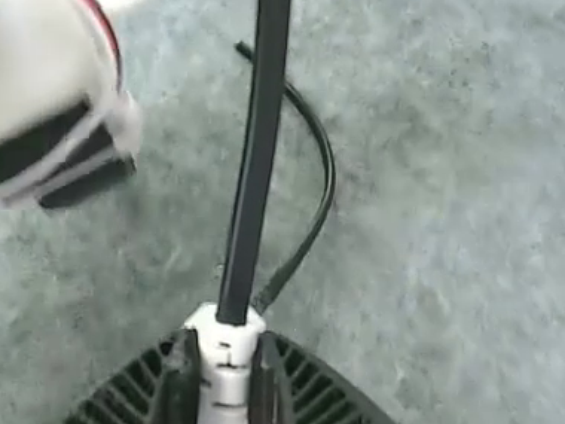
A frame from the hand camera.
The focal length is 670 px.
How far is pixel <488, 252> from me, looking through this camera? Report lengths in centimetres. Roughly is fine. Format: JSON
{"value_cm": 26}

Next, the distance between pixel <431, 18> and pixel <324, 237>. Report lengths in centimetres. Roughly is fine. Format: JSON
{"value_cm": 13}

Find the depth of pixel <195, 155>. Report lengths in centimetres. Roughly is fine. Format: JSON
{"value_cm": 27}

distance camera pixel <498, 64>
Report lengths in centimetres. Roughly is fine. Format: JSON
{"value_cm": 31}

Estimate the distance between the camera and pixel <253, 333>. Report lengths in centimetres. Roughly is fine. Format: JSON
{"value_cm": 13}

Estimate depth: pixel <275, 268>. Report lengths in centimetres. Roughly is fine. Format: JSON
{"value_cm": 25}

